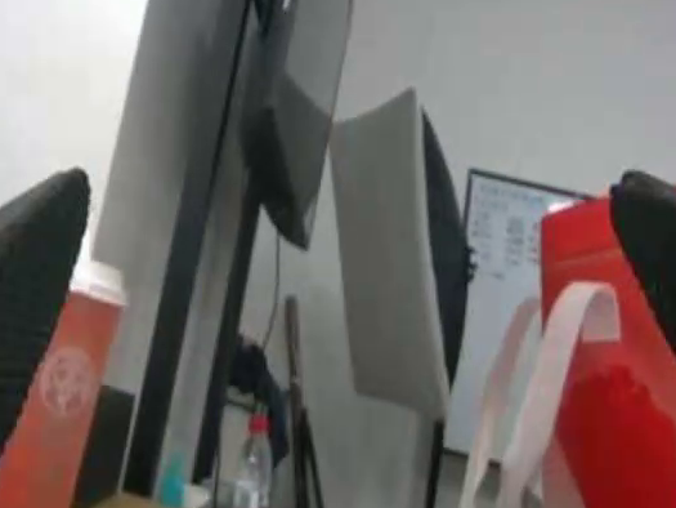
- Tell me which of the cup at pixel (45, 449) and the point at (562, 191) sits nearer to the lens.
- the cup at pixel (45, 449)
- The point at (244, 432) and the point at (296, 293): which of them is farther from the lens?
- the point at (296, 293)
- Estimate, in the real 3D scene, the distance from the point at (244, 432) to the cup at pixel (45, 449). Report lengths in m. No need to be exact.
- approximately 1.4 m
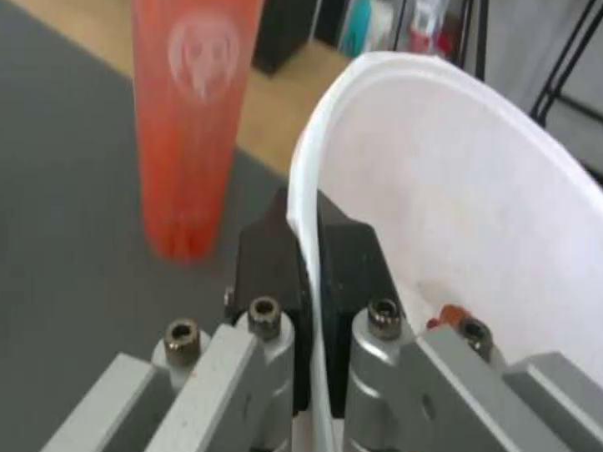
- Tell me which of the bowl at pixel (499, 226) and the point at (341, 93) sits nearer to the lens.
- the point at (341, 93)
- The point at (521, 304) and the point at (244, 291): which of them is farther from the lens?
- the point at (521, 304)
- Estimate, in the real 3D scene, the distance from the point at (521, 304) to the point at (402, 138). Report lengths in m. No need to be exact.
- approximately 0.1 m
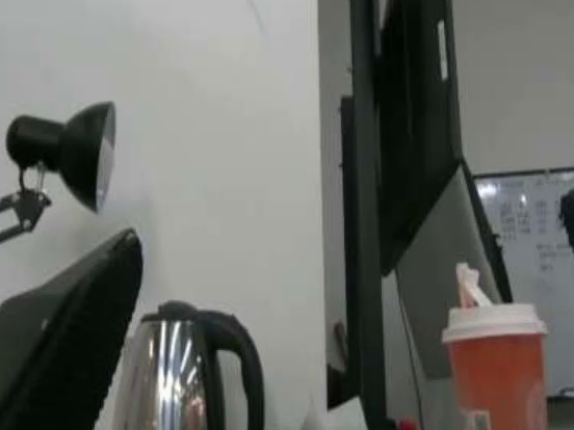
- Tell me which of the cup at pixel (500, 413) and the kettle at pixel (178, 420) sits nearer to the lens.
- the cup
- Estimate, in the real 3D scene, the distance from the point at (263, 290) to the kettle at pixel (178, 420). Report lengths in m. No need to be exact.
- approximately 0.2 m
